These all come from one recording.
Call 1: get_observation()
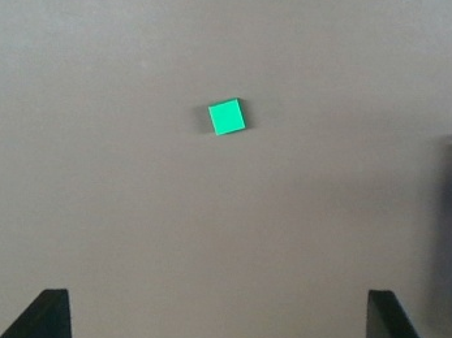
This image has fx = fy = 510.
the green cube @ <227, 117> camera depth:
60.0 cm.
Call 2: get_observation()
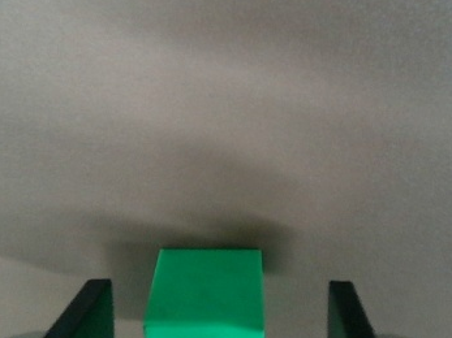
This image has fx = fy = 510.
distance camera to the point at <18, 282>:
18.6 cm.
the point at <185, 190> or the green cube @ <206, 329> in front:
The green cube @ <206, 329>.
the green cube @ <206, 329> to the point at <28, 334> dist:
9.2 cm.
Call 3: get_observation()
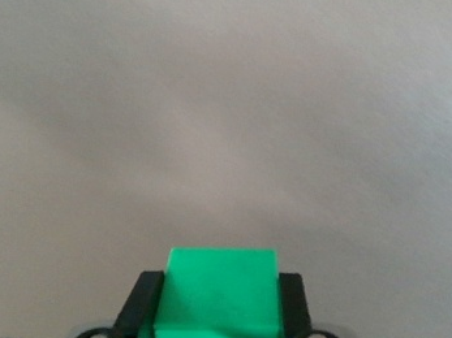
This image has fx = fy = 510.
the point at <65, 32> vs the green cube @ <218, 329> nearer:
The green cube @ <218, 329>.
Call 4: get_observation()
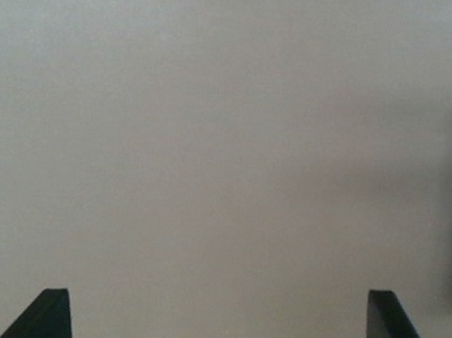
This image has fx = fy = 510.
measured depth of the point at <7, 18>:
60.9 cm.
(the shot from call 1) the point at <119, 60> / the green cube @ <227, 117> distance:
15.0 cm.
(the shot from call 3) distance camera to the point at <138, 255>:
27.7 cm.
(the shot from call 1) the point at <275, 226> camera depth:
65.2 cm.
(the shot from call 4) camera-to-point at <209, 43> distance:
59.9 cm.
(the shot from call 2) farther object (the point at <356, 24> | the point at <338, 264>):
The point at <338, 264>.
